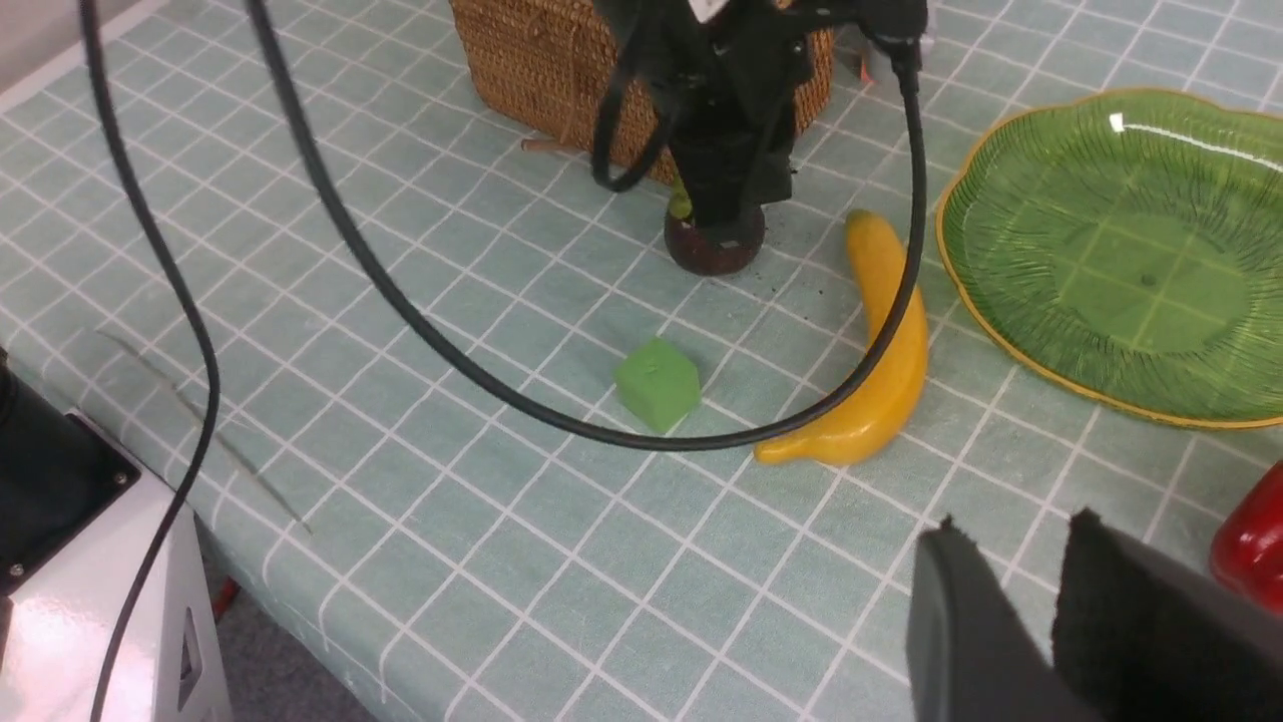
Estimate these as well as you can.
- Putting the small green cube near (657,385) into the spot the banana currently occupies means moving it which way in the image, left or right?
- Right.
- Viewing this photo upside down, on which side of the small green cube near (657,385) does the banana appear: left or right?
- Left.
